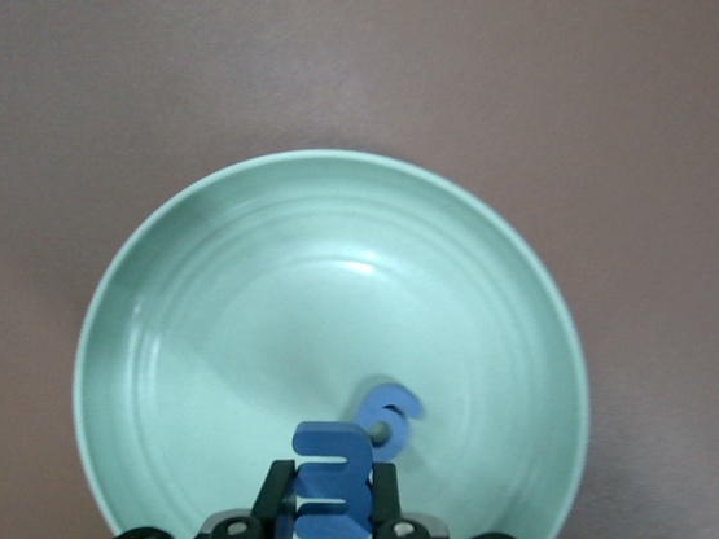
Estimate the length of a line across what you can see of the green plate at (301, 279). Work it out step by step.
Real size ≈ 19.0 cm
Edge pixels: (80, 340), (580, 355)
Size in the image = √((580 - 80)² + (355 - 340)²) = 500 px
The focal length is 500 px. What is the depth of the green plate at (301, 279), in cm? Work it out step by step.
Distance = focal length × real size / size in the image = 500 × 19.0 / 500 = 19.0 cm
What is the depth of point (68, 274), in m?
0.224
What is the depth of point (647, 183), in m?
0.199
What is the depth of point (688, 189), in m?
0.198
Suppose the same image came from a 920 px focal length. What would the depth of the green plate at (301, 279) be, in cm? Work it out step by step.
Distance = focal length × real size / size in the image = 920 × 19.0 / 500 = 35.0 cm
